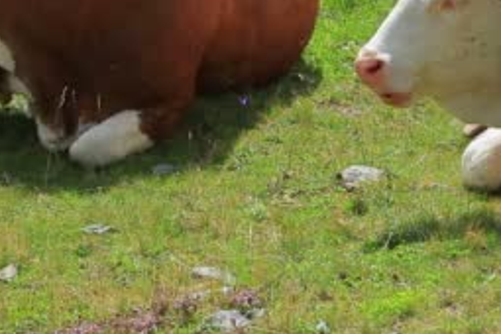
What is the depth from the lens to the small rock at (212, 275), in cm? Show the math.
Opposite edges: (191, 268), (234, 278)
Actual size across the line of sight ≈ 23.1 cm
Apparent size = √((234 − 191)² + (278 − 268)²) = 44 px
Focal length ≈ 1750 px
Depth = focal length × actual size / apparent size = 1750 × 23.1 / 44 = 918.8 cm
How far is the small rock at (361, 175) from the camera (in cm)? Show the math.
Opposite edges: (339, 183), (383, 170)
Actual size across the line of sight ≈ 29.6 cm
Apparent size = √((383 − 339)² + (183 − 170)²) = 46 px
Depth = focal length × actual size / apparent size = 1750 × 29.6 / 46 = 1126.1 cm
